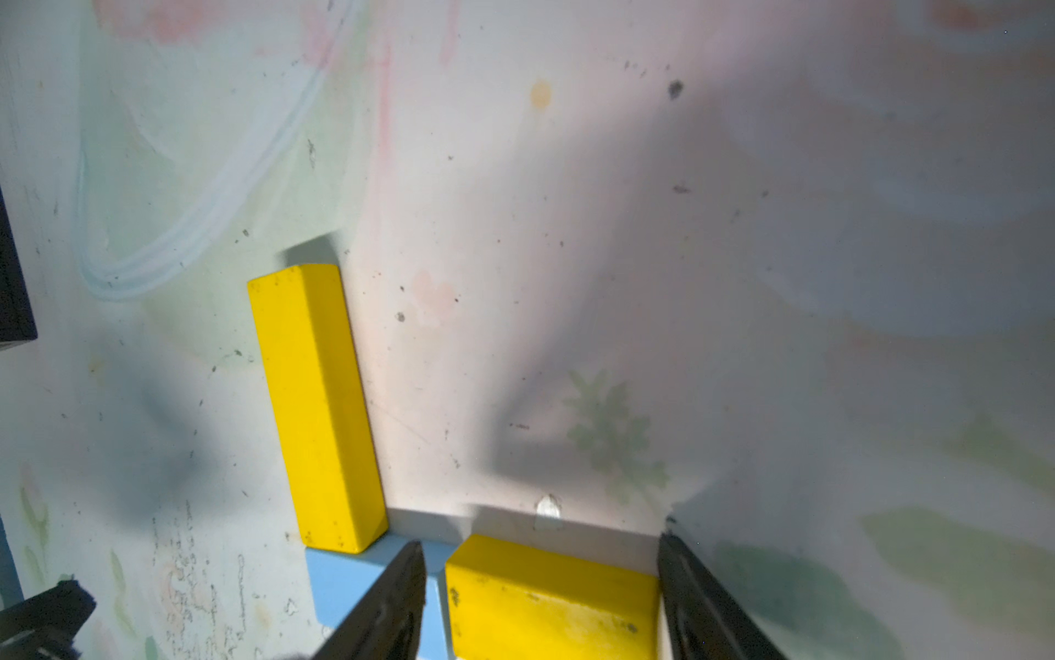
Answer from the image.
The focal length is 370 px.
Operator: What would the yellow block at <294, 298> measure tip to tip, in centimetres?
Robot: 9 centimetres
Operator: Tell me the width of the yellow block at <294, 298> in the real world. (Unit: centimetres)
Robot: 3 centimetres
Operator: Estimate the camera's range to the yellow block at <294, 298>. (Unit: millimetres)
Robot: 119 millimetres
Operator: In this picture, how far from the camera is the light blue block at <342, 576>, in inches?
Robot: 5 inches
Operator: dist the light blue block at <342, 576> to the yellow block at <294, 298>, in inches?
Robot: 4 inches
